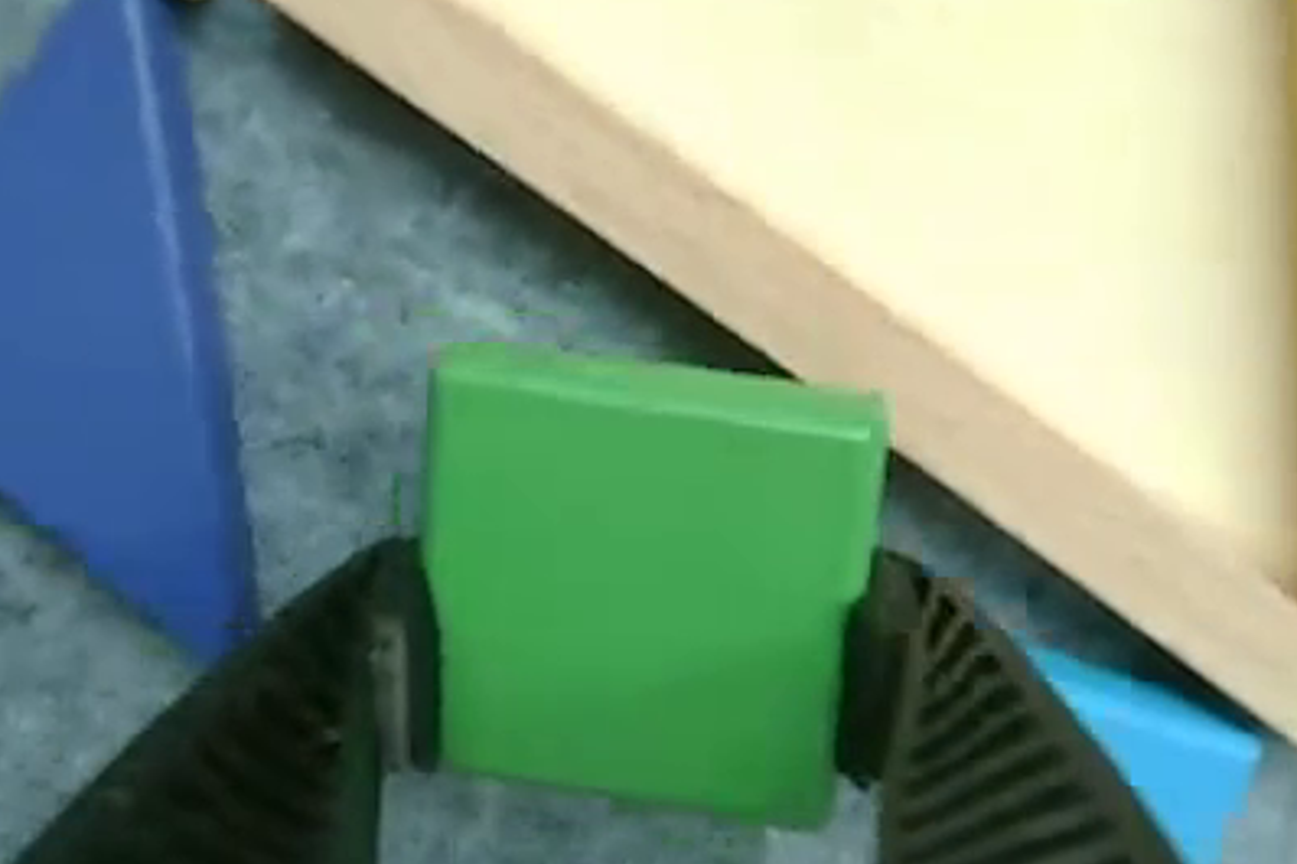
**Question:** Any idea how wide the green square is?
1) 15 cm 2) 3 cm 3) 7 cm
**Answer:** 2)

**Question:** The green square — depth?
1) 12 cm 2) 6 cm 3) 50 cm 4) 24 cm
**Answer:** 1)

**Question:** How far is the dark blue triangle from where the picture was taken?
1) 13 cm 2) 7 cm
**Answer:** 1)

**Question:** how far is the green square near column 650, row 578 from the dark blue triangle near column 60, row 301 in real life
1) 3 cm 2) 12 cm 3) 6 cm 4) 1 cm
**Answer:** 3)

